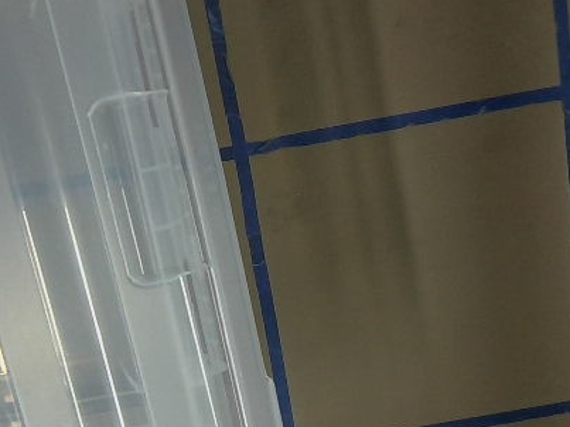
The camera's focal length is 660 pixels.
[INFO] point <341, 108> distance from lens: 47.3cm
[INFO] estimated depth of point <235, 311>: 31.8cm
[INFO] measured depth of point <399, 280>: 49.3cm
[INFO] distant one of point <400, 361>, point <173, 287>: Point <400, 361>
